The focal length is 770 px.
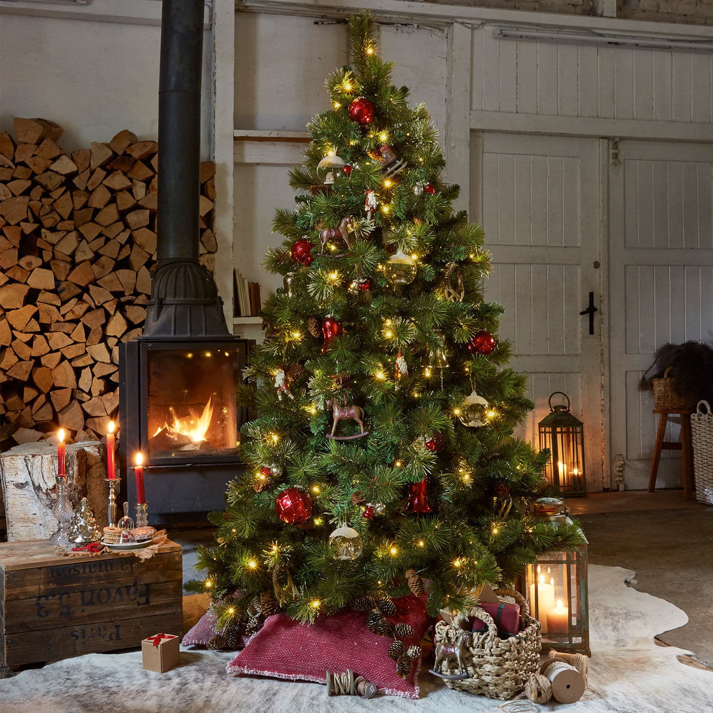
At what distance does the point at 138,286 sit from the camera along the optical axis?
3961mm

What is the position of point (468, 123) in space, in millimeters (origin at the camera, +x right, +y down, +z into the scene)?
(665, -1382, 4598)

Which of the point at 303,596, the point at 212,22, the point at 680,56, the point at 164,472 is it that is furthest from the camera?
the point at 680,56

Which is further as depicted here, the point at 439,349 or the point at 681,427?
the point at 681,427

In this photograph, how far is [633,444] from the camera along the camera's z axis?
16.1ft

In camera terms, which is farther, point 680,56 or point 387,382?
point 680,56

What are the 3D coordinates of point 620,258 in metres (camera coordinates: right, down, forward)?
(1.67, -0.62, 4.90)

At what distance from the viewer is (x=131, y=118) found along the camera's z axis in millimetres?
4148

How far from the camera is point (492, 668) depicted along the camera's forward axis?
200 cm

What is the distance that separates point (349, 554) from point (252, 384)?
0.91 metres

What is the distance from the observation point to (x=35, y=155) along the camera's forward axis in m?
3.87

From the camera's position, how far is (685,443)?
4.67 metres

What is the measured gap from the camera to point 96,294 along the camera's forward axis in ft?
12.8

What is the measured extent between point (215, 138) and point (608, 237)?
8.19 feet

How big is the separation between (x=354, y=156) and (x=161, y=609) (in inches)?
61.1

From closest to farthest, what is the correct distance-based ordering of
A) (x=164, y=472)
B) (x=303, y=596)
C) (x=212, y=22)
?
(x=303, y=596), (x=164, y=472), (x=212, y=22)

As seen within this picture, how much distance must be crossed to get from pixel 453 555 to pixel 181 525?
7.00 ft

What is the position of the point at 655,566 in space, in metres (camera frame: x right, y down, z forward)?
(1.25, 0.88, 3.24)

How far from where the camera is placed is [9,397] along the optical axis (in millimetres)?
3854

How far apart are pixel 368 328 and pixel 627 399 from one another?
3074 mm

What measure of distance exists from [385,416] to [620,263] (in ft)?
10.4

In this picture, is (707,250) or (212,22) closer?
(212,22)

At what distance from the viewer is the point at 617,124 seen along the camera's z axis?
4.82 meters
